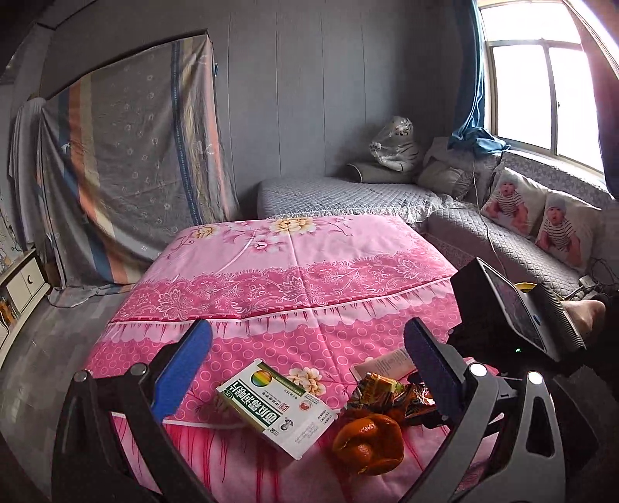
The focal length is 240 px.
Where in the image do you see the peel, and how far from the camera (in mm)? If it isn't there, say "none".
(368, 441), 153 mm
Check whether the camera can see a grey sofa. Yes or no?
Yes
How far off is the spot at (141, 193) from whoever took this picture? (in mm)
Somewhere near 1225 mm.
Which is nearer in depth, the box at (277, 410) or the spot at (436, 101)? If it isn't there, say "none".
The nearer one is the box at (277, 410).
